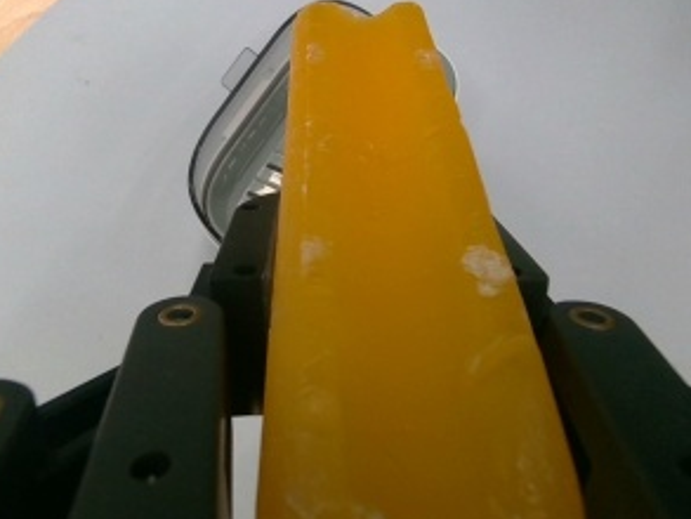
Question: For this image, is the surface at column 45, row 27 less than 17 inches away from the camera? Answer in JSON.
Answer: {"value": true}

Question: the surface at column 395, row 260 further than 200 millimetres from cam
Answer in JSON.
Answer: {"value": false}

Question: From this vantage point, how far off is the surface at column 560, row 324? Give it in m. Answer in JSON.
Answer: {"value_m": 0.077}

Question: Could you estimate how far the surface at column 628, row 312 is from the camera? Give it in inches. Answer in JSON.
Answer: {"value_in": 9.7}

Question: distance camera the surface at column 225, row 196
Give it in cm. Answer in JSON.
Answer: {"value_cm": 22.5}

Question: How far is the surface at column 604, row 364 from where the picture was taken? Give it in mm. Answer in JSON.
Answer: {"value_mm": 69}

